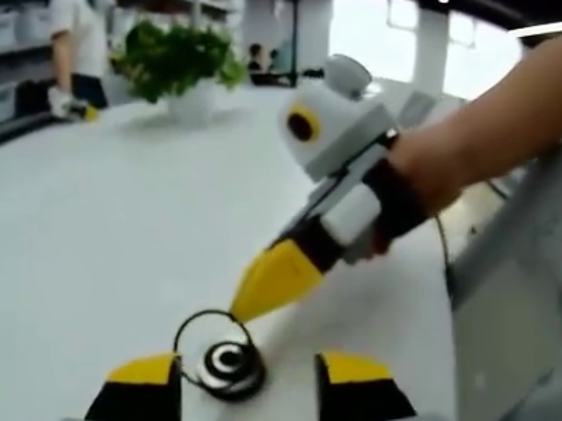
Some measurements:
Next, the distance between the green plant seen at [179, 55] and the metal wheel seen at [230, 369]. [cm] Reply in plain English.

Straight-line distance, the green plant seen at [179, 55] to the metal wheel seen at [230, 369]: 71.6 cm.

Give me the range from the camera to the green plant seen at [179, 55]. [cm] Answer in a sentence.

The green plant seen at [179, 55] lies at roughly 62.7 cm from the camera.

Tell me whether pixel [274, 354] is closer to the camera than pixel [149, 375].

no

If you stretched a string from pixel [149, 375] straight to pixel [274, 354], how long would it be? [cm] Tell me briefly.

Straight-line distance, pixel [149, 375] to pixel [274, 354]: 11.9 cm.

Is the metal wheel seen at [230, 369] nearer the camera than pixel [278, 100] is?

yes

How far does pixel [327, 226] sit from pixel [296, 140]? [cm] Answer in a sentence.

The 3D distance between pixel [296, 140] and pixel [327, 226] comes to 8.7 cm.

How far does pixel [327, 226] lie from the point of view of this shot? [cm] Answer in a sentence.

Relative to the camera, pixel [327, 226] sits at a depth of 14.7 cm.

